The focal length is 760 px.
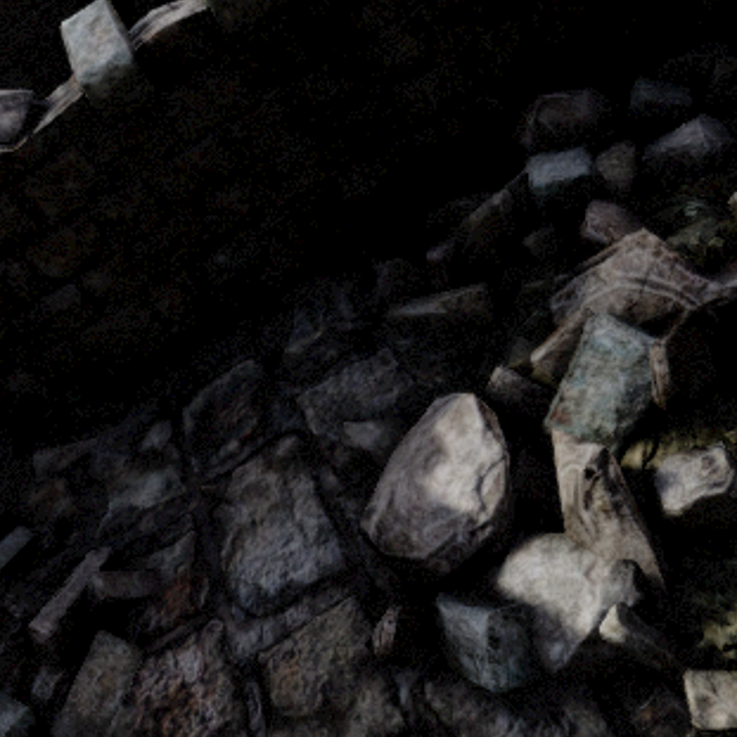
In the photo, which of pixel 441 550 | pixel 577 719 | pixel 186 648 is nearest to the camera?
pixel 577 719

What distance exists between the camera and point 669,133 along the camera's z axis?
4.79m

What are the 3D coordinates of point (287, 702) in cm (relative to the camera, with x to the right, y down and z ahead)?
(-46, 174, 406)

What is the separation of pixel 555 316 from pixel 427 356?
881 mm

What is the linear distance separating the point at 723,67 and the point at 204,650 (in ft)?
15.5

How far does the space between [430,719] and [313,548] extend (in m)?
1.09

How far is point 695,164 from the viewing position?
461cm

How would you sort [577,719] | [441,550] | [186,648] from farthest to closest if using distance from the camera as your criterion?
[186,648], [441,550], [577,719]

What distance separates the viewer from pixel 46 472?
17.7 ft

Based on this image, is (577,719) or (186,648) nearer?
(577,719)

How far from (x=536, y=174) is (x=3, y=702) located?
14.5ft

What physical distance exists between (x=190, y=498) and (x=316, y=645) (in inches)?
52.5

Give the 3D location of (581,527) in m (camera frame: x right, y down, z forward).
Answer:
(0.91, 0.71, 3.73)

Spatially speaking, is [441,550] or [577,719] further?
[441,550]

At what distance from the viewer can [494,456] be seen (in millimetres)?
3970

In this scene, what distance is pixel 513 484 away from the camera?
399cm

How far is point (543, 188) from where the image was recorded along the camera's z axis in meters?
4.81

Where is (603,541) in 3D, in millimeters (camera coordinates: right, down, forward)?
(984, 753, 3676)

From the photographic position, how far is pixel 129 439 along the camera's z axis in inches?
213

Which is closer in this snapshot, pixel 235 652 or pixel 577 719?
pixel 577 719

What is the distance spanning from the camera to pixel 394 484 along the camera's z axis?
423 centimetres

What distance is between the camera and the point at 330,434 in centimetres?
492

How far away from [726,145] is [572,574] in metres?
2.55
